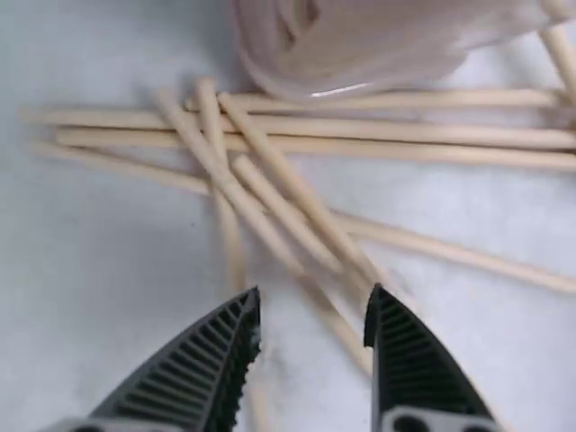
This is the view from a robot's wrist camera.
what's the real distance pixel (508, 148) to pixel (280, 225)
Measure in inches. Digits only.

3.0

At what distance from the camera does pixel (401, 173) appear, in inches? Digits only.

5.2

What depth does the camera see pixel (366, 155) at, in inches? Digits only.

5.1

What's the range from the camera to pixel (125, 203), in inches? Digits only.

5.5

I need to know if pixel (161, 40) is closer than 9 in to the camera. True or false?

True.

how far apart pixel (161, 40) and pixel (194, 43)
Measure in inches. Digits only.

0.4

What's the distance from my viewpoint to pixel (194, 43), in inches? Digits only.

4.9

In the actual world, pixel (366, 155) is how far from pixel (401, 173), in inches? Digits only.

0.5

